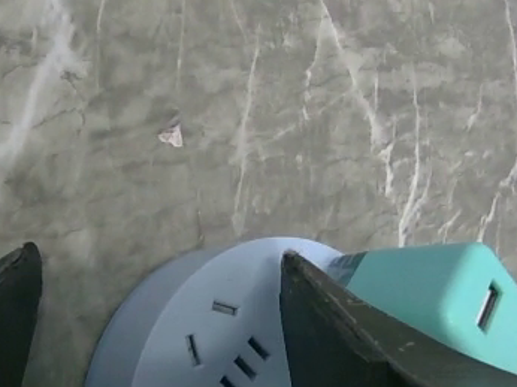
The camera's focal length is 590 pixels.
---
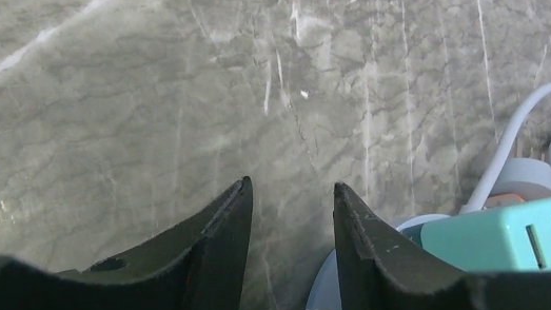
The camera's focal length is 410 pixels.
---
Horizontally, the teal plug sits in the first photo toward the right.
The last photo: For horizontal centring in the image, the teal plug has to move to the left.
